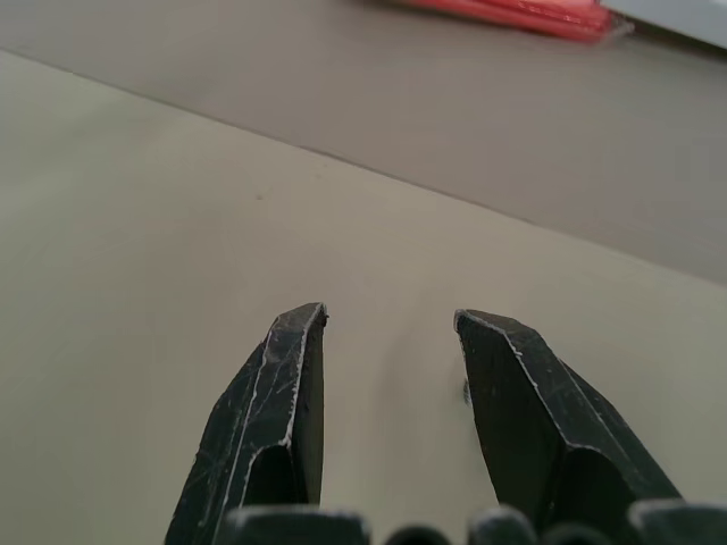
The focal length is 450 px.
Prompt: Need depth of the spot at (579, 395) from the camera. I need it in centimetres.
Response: 6.4

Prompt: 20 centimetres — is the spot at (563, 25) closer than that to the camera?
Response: no

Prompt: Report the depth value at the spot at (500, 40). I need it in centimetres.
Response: 30.8

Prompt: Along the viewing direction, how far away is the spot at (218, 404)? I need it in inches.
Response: 2.5

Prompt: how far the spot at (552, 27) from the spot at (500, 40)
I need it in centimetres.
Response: 4.2

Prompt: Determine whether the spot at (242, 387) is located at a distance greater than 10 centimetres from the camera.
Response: no

